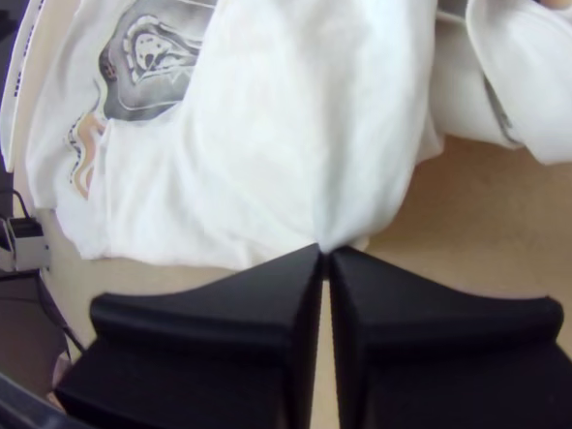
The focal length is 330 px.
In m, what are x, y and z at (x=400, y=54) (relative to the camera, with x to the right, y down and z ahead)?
(0.033, -0.046, 0.084)

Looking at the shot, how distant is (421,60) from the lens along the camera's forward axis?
0.269 ft

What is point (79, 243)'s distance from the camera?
0.318 m

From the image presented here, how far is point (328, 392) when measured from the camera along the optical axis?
7.03 inches

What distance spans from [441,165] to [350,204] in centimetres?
6.4

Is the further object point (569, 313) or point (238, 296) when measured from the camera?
point (569, 313)

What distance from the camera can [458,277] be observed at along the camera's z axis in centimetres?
13.4

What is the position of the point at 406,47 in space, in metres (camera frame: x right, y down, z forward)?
(0.034, -0.047, 0.082)

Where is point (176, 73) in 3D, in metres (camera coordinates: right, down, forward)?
(-0.079, -0.095, 0.209)

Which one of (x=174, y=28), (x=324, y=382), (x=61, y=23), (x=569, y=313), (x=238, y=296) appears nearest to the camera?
(x=238, y=296)

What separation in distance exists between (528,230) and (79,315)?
47.7 centimetres

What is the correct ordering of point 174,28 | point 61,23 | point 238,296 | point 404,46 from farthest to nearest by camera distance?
point 61,23
point 174,28
point 404,46
point 238,296

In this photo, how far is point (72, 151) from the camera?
29.5cm

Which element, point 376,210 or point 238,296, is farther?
point 376,210

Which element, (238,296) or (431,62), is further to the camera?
(431,62)

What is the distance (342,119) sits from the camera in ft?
0.309

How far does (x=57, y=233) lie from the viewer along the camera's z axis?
1.245ft

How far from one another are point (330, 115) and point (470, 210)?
0.080 m

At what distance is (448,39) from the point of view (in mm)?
85

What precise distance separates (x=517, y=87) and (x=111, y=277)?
1.123ft

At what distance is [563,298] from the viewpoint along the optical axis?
108mm

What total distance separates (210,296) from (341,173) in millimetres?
56
